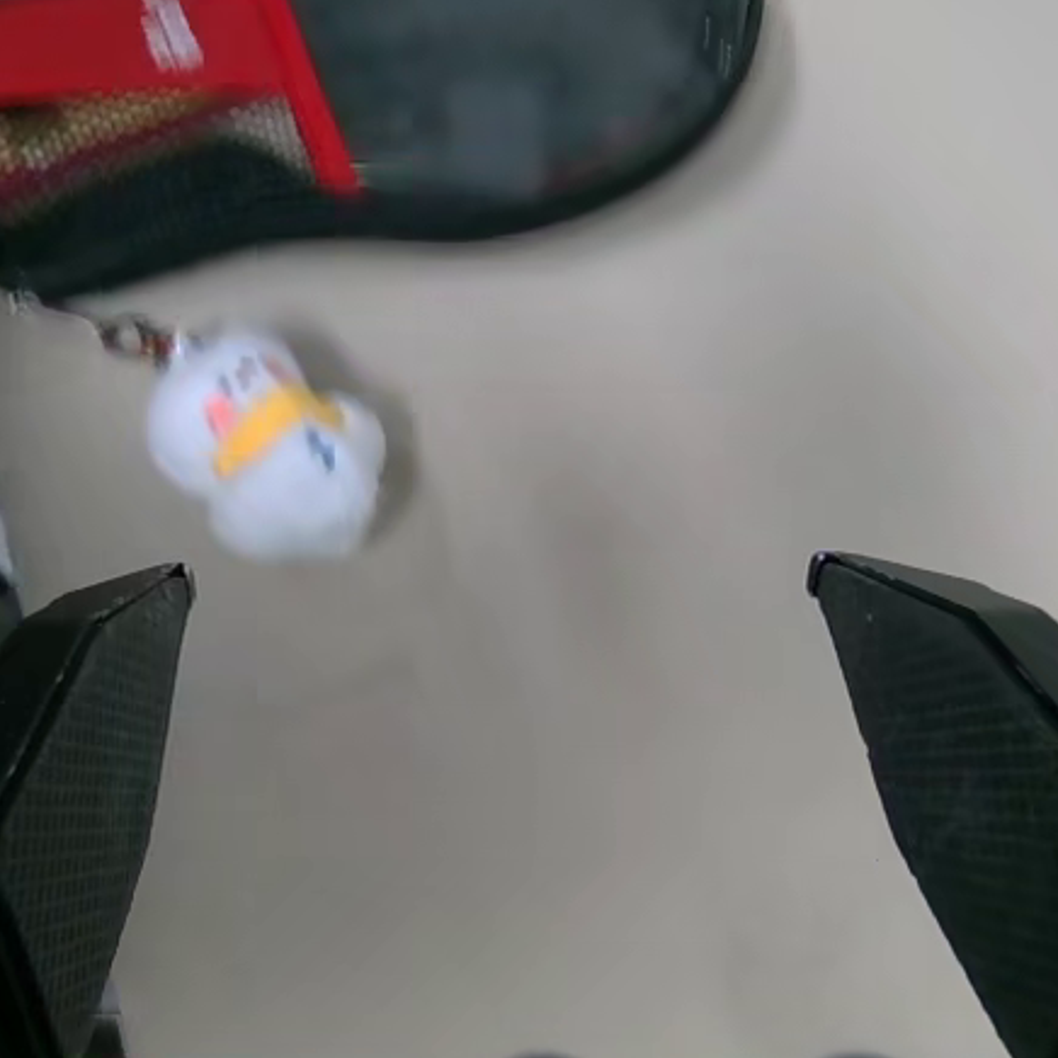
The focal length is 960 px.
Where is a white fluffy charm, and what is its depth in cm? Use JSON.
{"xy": [280, 454], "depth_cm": 24.2}
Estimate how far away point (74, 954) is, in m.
0.07
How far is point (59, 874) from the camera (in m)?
0.07
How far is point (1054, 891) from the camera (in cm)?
6.6
